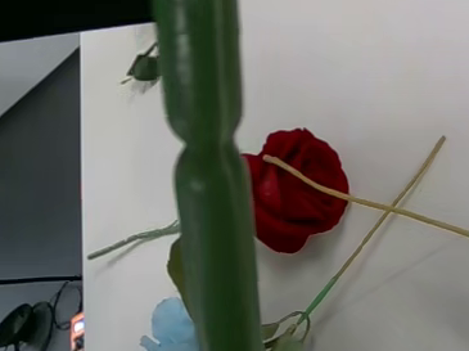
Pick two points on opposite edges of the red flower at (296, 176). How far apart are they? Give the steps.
Physical size ≈ 8.3 cm
Edges: (289, 132), (307, 238)
Apparent size = √((307 − 289)² + (238 − 132)²) = 108 px
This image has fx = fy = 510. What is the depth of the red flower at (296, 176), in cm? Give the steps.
Depth = focal length × physical size ÷ apparent size = 510 × 8.3 ÷ 108 = 39.2 cm
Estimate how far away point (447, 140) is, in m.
0.375
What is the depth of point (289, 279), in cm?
39.9
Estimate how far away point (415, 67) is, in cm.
42.6
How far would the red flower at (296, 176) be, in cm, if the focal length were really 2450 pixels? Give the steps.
Depth = focal length × physical size ÷ apparent size = 2450 × 8.3 ÷ 108 = 188.3 cm
